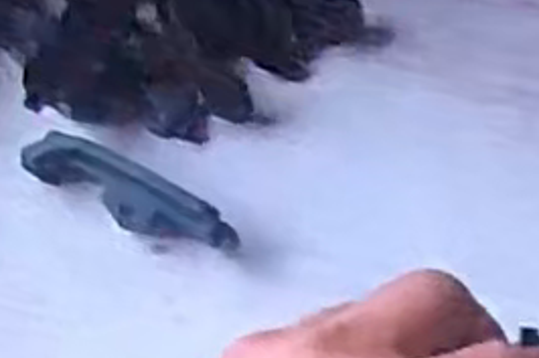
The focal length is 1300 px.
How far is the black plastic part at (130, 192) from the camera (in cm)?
40.7
